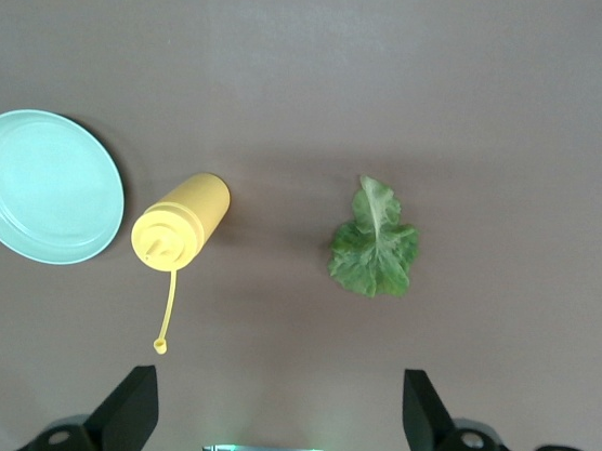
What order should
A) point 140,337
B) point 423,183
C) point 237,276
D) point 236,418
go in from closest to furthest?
point 423,183, point 237,276, point 140,337, point 236,418

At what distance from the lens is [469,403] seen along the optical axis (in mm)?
638

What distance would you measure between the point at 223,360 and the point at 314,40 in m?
0.464

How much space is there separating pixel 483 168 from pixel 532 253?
14.1 cm

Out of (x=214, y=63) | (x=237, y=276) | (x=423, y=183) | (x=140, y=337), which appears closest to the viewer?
(x=214, y=63)

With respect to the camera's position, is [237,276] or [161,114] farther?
[237,276]

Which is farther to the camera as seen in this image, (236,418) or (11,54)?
(236,418)

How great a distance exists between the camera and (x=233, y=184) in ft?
1.786

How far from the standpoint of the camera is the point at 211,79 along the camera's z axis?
50.3 centimetres

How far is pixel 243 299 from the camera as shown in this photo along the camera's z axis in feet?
1.963

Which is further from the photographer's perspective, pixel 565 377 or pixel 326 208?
pixel 565 377

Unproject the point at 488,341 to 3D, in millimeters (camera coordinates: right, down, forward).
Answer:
(274, 169, 601)

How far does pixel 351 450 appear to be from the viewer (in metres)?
0.680

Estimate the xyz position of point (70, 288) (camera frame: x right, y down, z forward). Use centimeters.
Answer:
(-33.0, 9.0, 60.6)

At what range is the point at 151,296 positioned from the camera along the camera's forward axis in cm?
60.4

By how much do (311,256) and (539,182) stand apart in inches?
12.20

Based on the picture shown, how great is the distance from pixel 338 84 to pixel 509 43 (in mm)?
201

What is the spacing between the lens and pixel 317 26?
47.7cm

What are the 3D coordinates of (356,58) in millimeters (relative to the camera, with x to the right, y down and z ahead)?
(65, -195, 486)

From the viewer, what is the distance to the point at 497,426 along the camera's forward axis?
2.134 ft

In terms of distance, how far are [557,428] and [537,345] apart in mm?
165

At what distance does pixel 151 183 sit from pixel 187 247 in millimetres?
195

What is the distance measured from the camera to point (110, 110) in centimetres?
52.1
